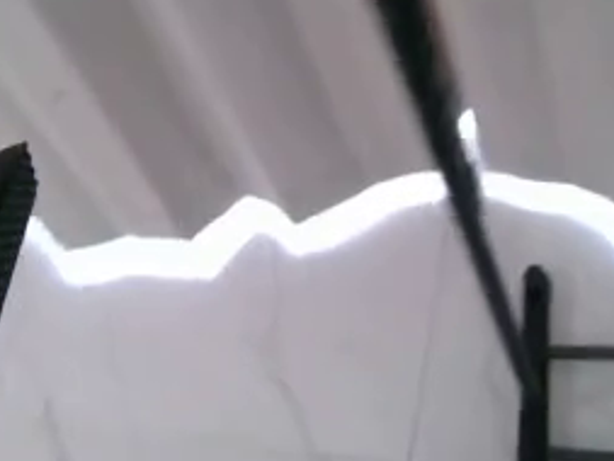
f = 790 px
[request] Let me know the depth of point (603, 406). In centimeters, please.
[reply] 104.4 cm.
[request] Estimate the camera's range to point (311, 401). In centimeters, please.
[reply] 117.3 cm.
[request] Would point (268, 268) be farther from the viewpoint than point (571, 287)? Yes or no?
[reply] Yes.
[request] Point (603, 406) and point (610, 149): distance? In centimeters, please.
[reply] 35.0 cm.
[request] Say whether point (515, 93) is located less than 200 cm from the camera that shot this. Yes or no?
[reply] Yes.
